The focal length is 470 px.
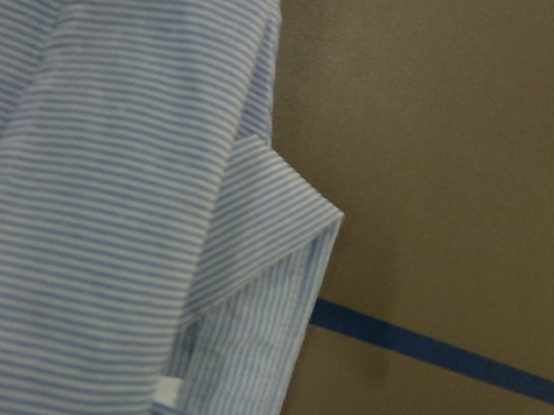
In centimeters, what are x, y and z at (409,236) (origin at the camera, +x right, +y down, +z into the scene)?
(5.1, 1.1, 18.2)

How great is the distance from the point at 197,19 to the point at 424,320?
0.445ft

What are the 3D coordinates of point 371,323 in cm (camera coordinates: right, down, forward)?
(3.6, 4.4, 17.6)

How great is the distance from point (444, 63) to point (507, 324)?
4.41 inches

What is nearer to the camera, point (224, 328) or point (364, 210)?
point (224, 328)

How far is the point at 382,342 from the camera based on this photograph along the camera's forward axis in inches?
7.00

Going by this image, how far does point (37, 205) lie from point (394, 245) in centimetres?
12.1

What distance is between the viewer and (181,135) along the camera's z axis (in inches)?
5.52

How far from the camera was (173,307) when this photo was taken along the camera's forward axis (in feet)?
0.450

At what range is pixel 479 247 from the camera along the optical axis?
19.4 centimetres

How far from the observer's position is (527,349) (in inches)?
7.94

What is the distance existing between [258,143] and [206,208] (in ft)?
0.097

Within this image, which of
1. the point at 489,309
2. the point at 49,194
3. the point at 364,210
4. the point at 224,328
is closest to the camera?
the point at 49,194

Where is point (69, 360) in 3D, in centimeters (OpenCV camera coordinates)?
(-5.5, 4.1, 12.6)

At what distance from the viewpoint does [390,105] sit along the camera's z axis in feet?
0.588

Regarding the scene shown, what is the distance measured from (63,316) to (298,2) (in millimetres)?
126

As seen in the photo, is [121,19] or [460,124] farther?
[460,124]

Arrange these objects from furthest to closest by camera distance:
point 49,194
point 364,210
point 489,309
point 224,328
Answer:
point 489,309 → point 364,210 → point 224,328 → point 49,194

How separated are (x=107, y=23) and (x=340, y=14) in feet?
0.265

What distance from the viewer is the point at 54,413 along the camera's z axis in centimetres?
12.4

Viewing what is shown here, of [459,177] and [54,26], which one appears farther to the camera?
[459,177]

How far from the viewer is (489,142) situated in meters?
0.197

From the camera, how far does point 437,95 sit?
18.8 cm
